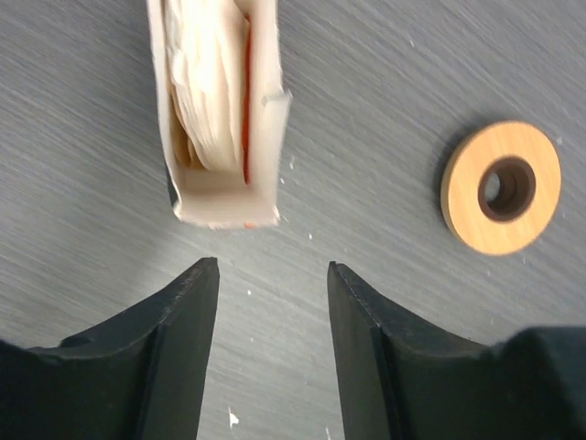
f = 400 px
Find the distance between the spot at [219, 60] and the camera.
18.5 centimetres
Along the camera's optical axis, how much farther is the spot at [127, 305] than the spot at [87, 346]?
25.9 centimetres
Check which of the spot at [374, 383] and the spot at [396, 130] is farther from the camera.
the spot at [396, 130]
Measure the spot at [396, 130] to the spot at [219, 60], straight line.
21.0 centimetres
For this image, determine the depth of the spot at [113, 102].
29.2 centimetres
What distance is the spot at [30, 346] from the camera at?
31.1 centimetres
